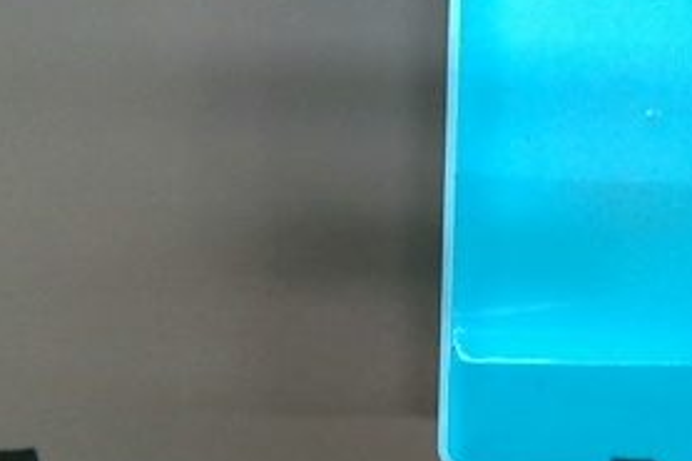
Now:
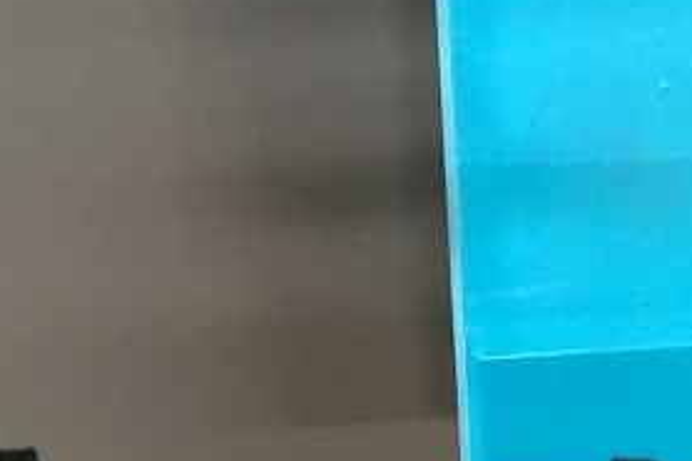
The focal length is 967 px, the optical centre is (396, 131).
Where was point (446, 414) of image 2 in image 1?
[428, 410]
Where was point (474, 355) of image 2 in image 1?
[458, 356]
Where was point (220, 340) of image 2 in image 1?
[218, 324]
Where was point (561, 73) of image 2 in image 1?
[557, 95]
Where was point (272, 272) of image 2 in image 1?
[273, 262]
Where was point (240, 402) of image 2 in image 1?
[231, 387]
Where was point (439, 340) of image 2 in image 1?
[425, 340]
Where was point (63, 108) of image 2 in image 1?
[94, 90]
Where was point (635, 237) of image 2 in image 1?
[616, 256]
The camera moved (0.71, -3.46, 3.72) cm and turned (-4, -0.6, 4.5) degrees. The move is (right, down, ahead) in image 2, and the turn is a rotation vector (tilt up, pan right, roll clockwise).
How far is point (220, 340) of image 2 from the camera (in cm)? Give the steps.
Same point in image 1: (218, 324)
Lens distortion: small
Without the rotation = (218, 324) rotated by (4, 0.6, -4.5) degrees = (243, 267)
Parallax in y = 267 − 340 = -73 px
Pixels from centre = 267 − 131 = 136 px
Depth = (focal length × move down − pixels from centre × move ahead) / parallax = (967 × (-3.46) − 136 × 3.72) / (-73) = (-3345.82 − 505.92) / (-73) = -3851.74 / (-73) = 52.8 cm
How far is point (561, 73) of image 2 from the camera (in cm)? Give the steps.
Same point in image 1: (557, 95)
Lens distortion: small
Without the rotation = (557, 95) rotated by (4, 0.6, -4.5) degrees = (562, 14)
Parallax in y = 14 − 73 = -59 px
Pixels from centre = 14 − 131 = -117 px
Depth = (focal length × move down − pixels from centre × move ahead) / parallax = (967 × (-3.46) − (-117) × 3.72) / (-59) = (-3345.82 − (-435.24)) / (-59) = -2910.58 / (-59) = 49.3 cm
